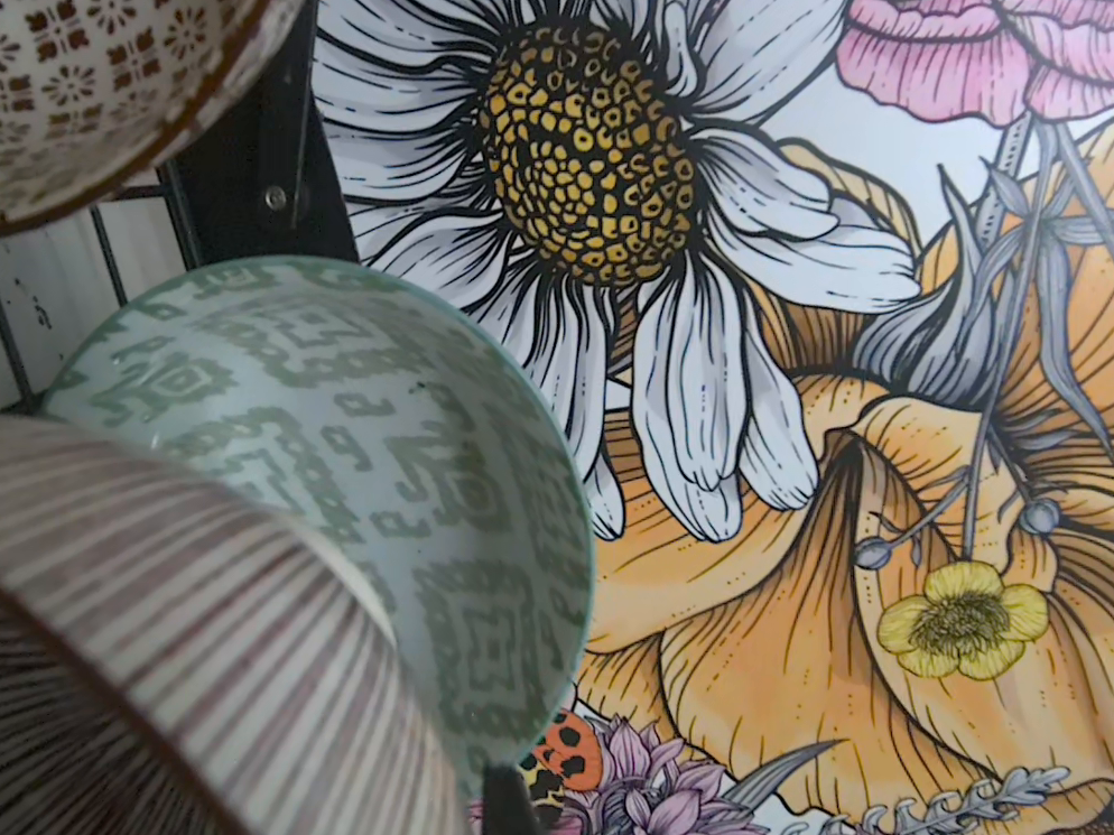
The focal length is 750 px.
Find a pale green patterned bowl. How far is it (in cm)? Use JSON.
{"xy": [296, 377], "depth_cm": 18.6}
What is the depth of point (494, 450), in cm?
16.9
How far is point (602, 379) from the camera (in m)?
0.332
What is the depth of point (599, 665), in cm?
38.1
